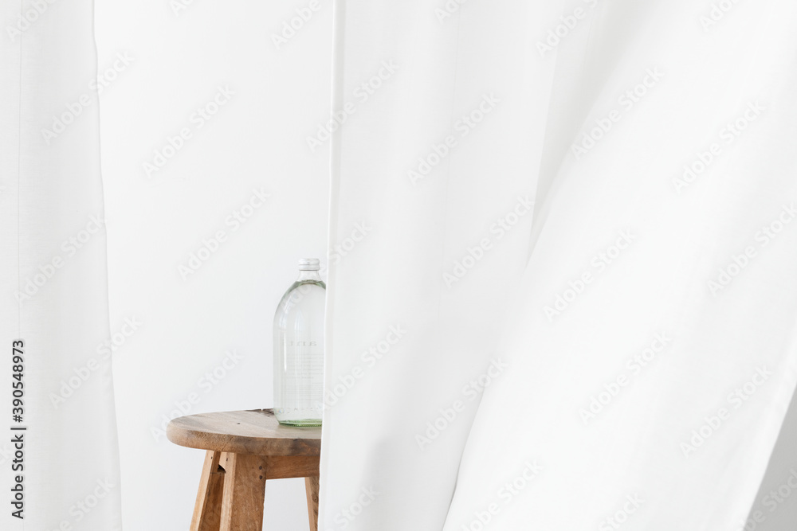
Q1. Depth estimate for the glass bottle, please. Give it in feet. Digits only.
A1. 5.4

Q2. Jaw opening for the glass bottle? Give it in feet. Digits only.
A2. 0.3

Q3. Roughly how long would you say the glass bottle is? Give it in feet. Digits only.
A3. 1.0

